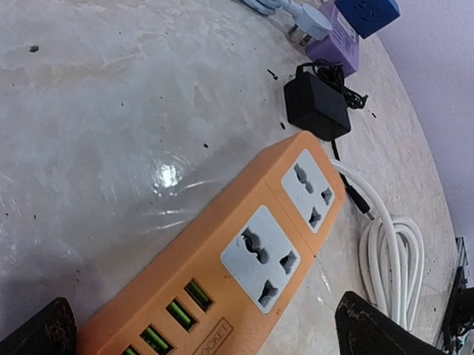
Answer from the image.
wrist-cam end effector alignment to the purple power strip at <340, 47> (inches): right: 5.2; up: 2.9
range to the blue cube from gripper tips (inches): 14.0
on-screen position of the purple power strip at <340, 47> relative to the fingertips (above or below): above
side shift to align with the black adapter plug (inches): right: 3.1
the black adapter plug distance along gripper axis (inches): 5.1
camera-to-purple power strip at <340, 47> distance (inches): 10.1
